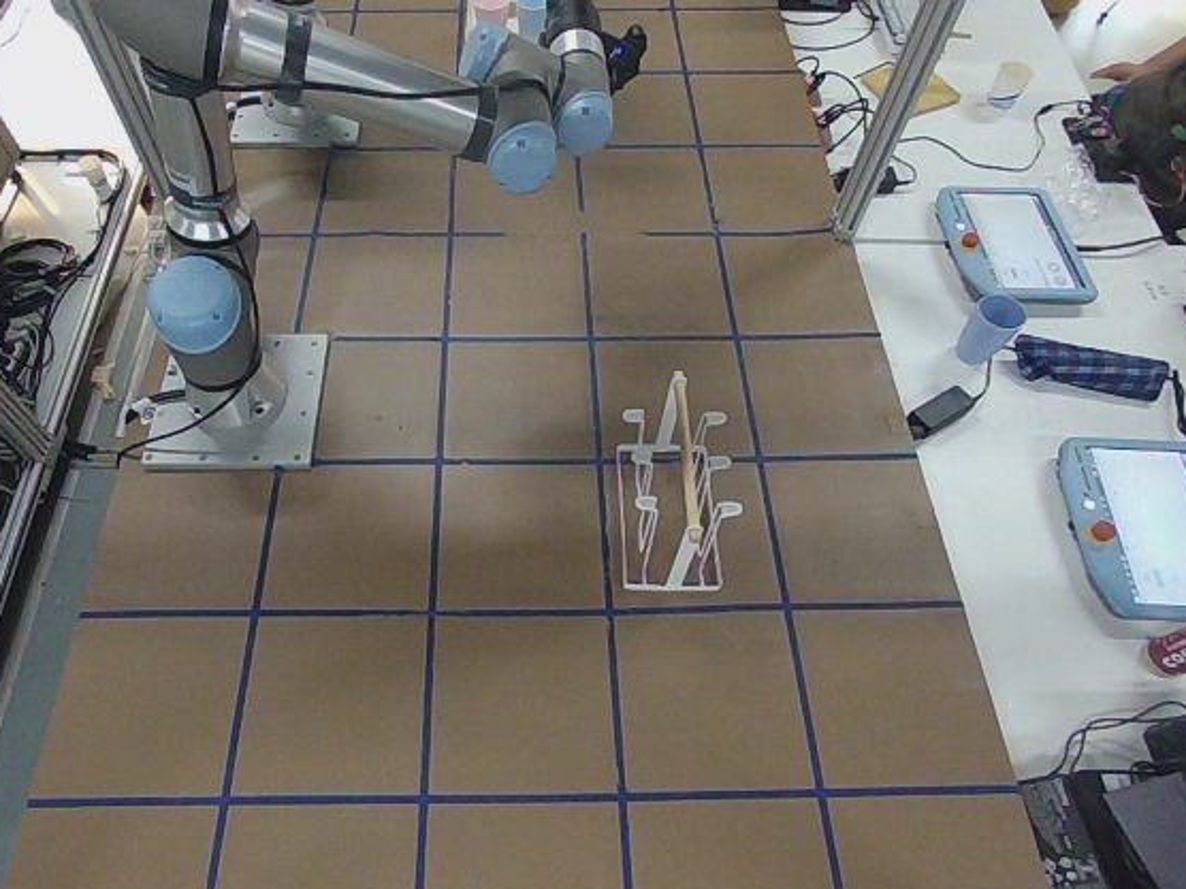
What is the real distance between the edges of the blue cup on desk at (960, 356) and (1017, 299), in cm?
13.0
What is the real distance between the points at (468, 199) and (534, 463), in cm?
59.0
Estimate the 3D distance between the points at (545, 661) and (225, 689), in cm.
41.5
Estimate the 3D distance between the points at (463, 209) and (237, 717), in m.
0.97
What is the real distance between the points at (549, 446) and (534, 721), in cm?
41.5
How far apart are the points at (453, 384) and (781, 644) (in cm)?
62.8
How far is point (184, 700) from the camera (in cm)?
100.5
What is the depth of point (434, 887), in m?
0.90
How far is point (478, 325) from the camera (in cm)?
131.5
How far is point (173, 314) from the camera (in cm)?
101.8
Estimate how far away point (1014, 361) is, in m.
1.35
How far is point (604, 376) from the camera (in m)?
1.26
